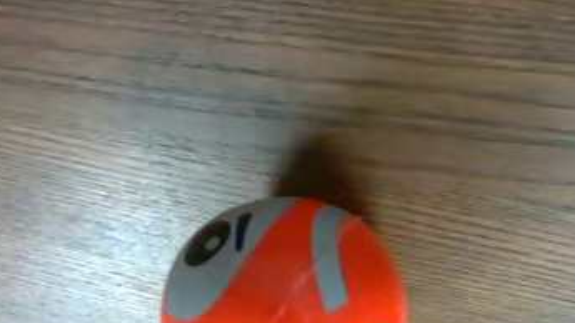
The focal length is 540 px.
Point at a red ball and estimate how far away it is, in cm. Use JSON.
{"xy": [285, 292], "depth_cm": 11.3}
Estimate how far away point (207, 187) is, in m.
0.159
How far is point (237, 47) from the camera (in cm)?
13.7
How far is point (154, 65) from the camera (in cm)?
14.4
